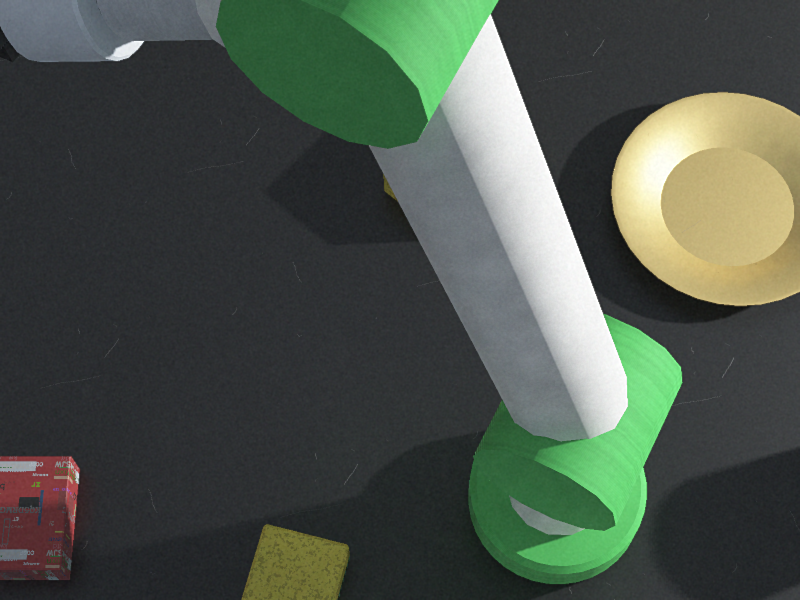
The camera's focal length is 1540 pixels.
- what depth is the spot at pixel x=578, y=374 at
A: 1.196 m
B: 0.750 m
- B
- What's the range from the camera to the spot at pixel x=57, y=531?
A: 1.882 m
B: 0.957 m
C: 0.486 m
- B
- Say how much deeper the spot at pixel x=361, y=395 sits than the spot at pixel x=571, y=433.
A: 0.231 m
B: 0.470 m
C: 0.957 m
- A
